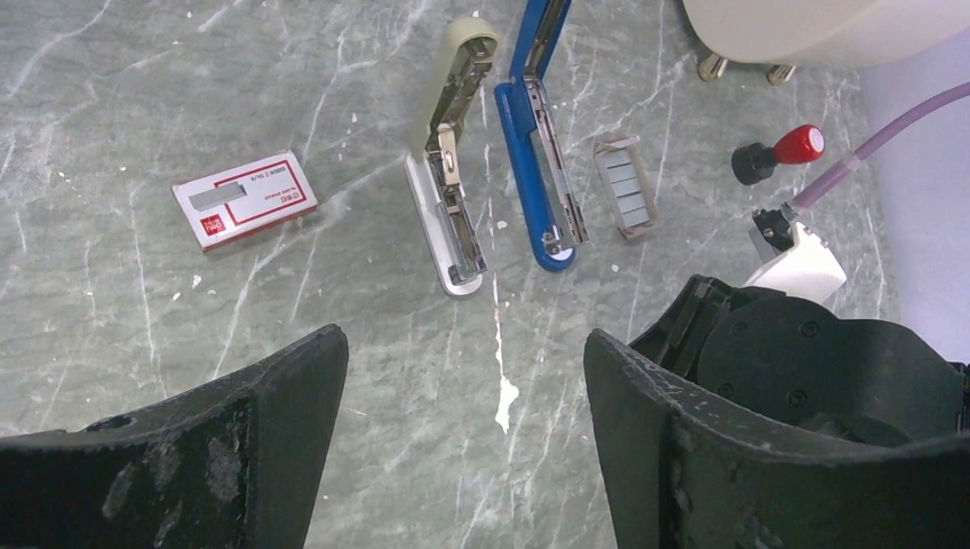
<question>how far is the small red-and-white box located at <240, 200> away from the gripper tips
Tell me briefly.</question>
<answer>Close to 196 millimeters.</answer>
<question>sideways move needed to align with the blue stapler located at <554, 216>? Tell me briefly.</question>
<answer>My estimate is 57 millimeters right.</answer>
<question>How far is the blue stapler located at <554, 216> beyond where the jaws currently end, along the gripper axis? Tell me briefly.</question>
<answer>I'd say 192 millimeters.</answer>
